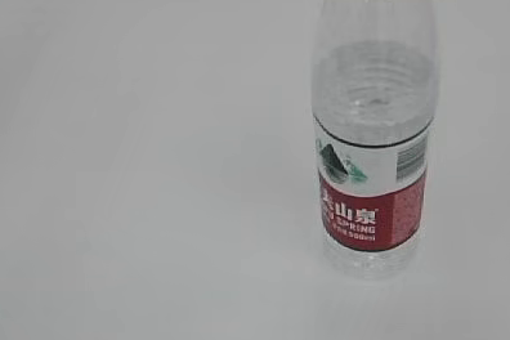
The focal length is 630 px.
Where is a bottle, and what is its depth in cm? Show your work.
Pixel: (374, 121)
Endpoints: (312, 107), (435, 107)
Size in pixels = 435 − 312 = 123 px
Physical size ≈ 6.1 cm
Distance = focal length × physical size ÷ size in pixels = 630 × 6.1 ÷ 123 = 31.2 cm
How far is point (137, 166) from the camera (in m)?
0.472
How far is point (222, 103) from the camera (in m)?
0.510
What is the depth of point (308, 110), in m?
0.502
